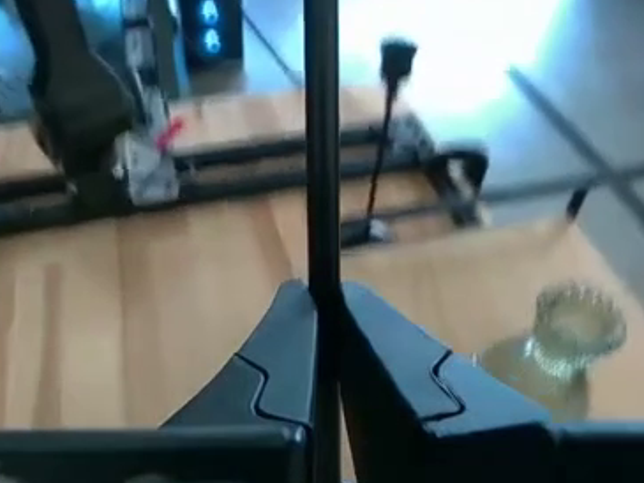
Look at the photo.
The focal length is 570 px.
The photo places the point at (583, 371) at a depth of 0.314 m.
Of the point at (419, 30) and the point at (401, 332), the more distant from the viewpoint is the point at (419, 30).
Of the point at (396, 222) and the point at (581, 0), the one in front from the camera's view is the point at (396, 222).
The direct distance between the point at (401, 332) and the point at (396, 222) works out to 0.551 m.
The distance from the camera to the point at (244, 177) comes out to 0.642 m.
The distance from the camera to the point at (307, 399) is 0.064 m.
